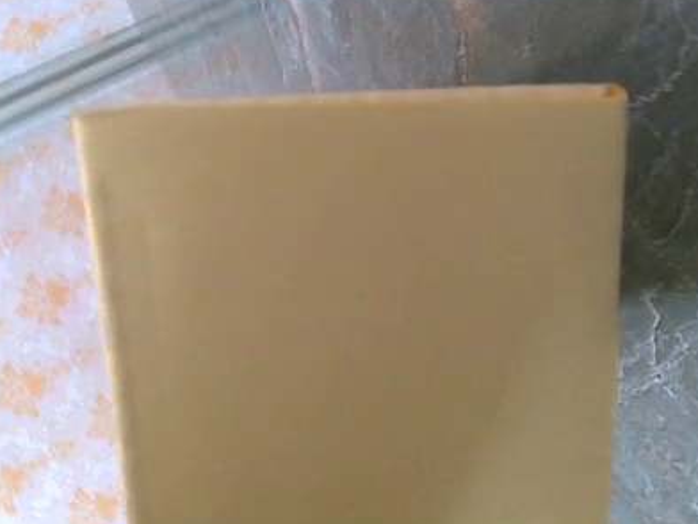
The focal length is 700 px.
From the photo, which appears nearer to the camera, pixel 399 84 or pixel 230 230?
pixel 230 230

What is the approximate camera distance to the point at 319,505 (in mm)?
63

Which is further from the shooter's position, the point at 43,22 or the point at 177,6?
the point at 43,22

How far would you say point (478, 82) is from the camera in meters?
0.156

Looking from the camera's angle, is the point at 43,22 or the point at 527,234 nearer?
the point at 527,234

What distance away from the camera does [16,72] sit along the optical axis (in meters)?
0.720

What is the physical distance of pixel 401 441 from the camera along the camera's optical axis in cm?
6.2

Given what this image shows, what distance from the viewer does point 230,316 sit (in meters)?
0.061

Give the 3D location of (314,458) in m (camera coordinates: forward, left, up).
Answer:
(0.062, 0.003, -0.018)

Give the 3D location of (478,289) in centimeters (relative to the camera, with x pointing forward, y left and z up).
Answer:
(6.0, -1.1, -0.2)

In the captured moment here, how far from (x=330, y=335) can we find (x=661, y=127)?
0.251 ft

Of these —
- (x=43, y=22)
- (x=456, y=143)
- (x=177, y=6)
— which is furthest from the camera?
(x=43, y=22)

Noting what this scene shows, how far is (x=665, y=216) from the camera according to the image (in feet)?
0.393

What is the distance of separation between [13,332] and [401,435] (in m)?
0.728

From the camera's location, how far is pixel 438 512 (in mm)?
63

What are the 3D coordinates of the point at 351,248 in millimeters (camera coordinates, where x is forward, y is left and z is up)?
(60, 0, 1)

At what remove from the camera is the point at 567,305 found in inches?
2.38

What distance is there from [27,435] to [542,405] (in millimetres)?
725

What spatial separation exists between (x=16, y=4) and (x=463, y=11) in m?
0.599

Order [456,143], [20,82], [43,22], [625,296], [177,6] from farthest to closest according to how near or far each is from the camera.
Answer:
[20,82] → [43,22] → [177,6] → [625,296] → [456,143]

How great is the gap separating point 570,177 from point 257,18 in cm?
26.2

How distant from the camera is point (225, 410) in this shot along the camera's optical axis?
6.2 cm

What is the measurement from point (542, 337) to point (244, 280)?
0.027 metres
